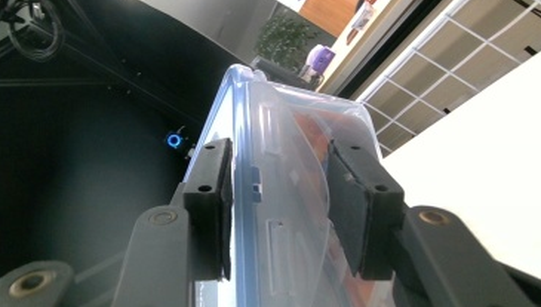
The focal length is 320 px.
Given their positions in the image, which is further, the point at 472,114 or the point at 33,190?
the point at 33,190

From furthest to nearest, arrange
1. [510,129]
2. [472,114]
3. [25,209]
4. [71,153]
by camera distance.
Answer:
[71,153]
[25,209]
[472,114]
[510,129]

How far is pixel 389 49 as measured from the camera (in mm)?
951

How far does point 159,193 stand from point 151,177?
3.31 inches

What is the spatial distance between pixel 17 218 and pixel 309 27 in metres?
3.589

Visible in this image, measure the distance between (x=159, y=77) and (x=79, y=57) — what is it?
0.370 metres

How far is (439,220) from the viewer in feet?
0.237

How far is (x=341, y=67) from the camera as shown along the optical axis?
4.413ft

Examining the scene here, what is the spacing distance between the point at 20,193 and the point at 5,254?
22.7cm

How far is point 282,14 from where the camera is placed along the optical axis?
4.417m

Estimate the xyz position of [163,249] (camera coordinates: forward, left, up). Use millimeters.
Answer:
(61, 21, -19)

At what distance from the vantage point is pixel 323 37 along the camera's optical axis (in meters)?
3.799

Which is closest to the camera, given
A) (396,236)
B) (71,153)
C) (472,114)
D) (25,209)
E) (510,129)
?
(396,236)

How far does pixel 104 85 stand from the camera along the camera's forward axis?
1.472m

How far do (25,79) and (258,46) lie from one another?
3346 millimetres

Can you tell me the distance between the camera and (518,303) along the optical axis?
52mm

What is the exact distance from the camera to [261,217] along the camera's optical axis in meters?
0.095

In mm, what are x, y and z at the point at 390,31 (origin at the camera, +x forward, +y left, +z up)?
(947, -349, 354)

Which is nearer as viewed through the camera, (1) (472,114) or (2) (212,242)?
(2) (212,242)

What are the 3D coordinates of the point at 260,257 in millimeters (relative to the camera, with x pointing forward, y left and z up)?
(91, 3, -29)

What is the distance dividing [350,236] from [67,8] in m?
1.628

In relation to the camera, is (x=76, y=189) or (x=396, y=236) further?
(x=76, y=189)

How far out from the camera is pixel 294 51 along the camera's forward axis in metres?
3.895
